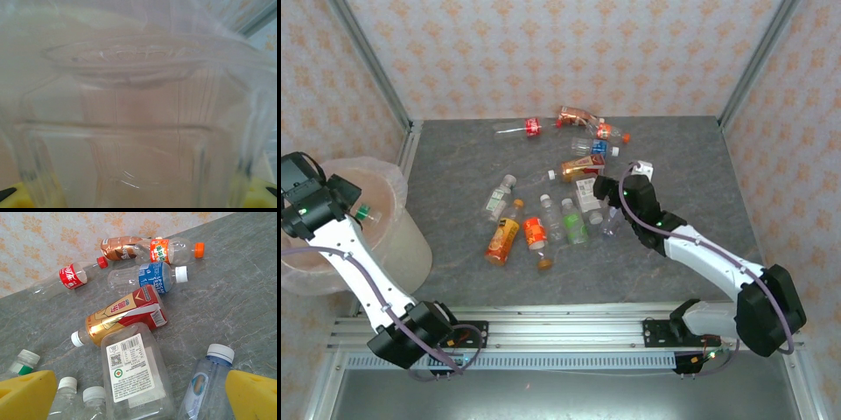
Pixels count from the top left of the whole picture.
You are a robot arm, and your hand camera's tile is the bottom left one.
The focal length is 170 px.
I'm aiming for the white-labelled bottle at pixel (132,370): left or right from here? left
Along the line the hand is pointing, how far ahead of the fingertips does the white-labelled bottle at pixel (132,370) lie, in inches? ~4.3 in
